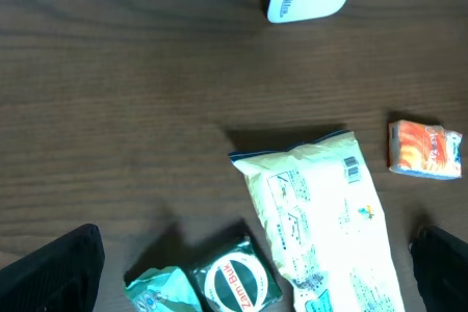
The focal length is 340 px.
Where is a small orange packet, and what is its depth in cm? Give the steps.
Position in the image: (424, 146)
Endpoints: (389, 148), (459, 150)
Apparent span = √((459 - 389)² + (150 - 148)²) = 70 px
Real span ≈ 7.1 cm
Depth = focal length × real span / apparent span = 340 × 7.1 / 70 = 34.5 cm
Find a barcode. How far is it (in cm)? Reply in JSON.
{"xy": [353, 176], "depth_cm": 31.1}
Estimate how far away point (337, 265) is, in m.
0.304
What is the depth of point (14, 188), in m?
0.299
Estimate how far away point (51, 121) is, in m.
0.315
